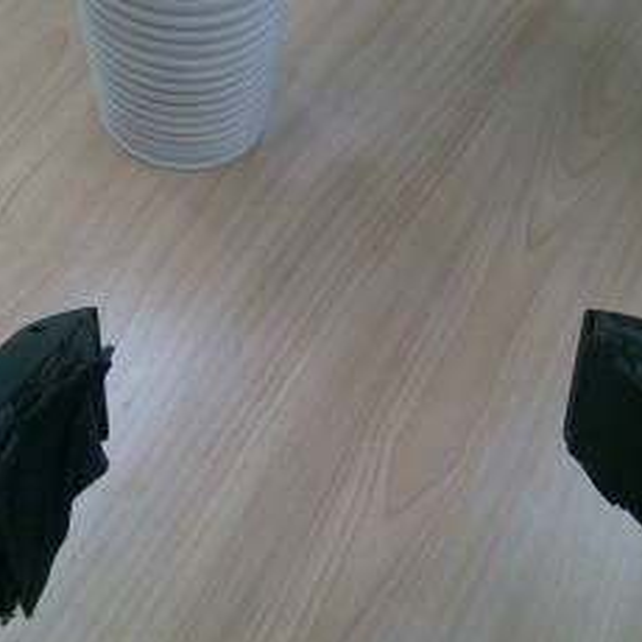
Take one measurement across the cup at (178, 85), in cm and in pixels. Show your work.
Actual size ≈ 6.6 cm
Endpoints: (96, 85), (274, 85)
Size in pixels = 274 − 96 = 178 px
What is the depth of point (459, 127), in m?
0.27
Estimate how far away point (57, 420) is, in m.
0.08
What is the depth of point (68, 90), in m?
0.25
